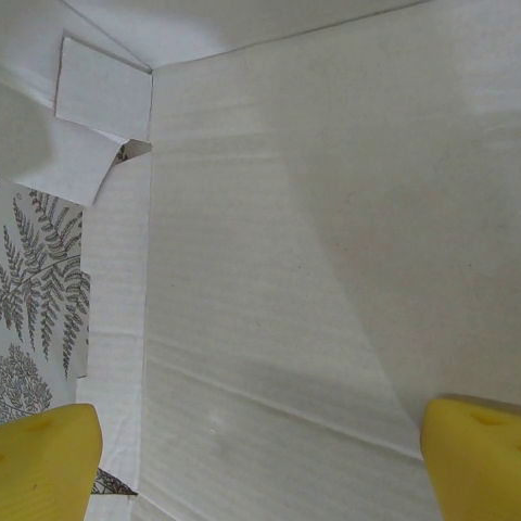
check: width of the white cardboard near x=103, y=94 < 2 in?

Yep.

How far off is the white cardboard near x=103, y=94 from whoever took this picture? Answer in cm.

~13.9 cm.

